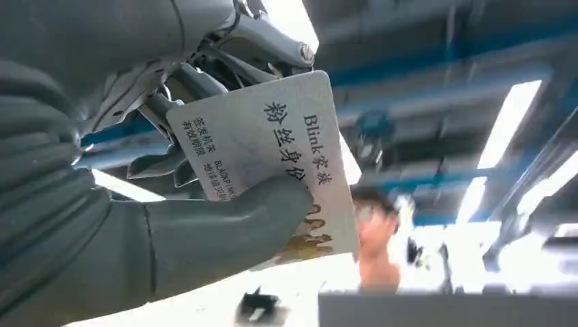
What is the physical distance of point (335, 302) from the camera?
32.7cm

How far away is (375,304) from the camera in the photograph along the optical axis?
312 mm

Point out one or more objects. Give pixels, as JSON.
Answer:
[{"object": "card", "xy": [272, 150]}]
